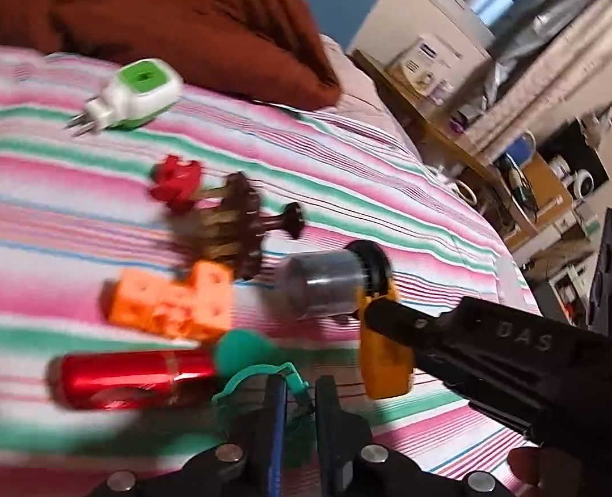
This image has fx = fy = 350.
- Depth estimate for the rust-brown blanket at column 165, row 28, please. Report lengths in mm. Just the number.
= 300
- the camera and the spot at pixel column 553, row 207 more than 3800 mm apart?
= no
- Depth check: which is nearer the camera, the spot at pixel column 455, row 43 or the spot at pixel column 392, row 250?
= spot at pixel column 392, row 250
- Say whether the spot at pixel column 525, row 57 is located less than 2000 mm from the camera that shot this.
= yes
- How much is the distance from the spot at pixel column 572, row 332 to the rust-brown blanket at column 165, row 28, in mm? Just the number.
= 415
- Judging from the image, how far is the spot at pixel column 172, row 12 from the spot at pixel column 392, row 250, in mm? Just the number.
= 397
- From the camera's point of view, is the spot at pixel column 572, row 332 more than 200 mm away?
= no
